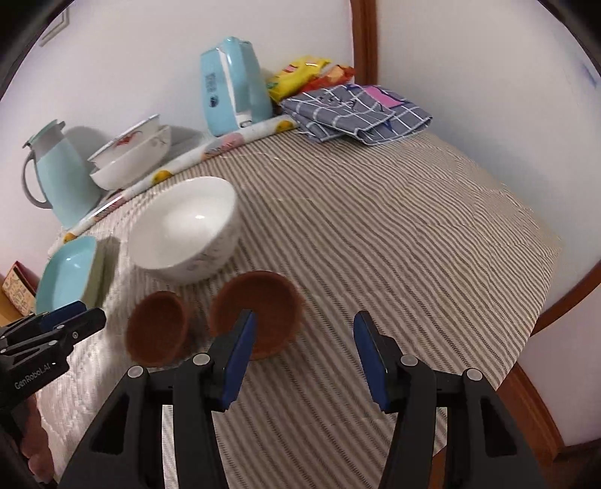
Identify whichever of point column 108, row 277 and point column 336, row 398 lies farther from the camera.
Answer:
point column 108, row 277
What's the camera depth reading for point column 315, row 220?
Answer:
10.0 inches
Depth to point column 123, row 344, please.
Answer:
6.8 inches
What's the distance from my viewpoint to point column 453, row 204?
Answer:
10.2 inches
Where along the depth axis is point column 369, row 129, counting from the camera?
Answer:
13.1 inches
In three-dimensional space, how far apart are point column 453, row 204 and point column 315, row 220?
Answer:
7.4 inches
What depth does the camera see point column 343, row 304 at?
Answer:
7.6 inches
In three-dimensional space, how far apart are point column 108, row 277 and point column 123, row 344?
Answer:
4.4 inches
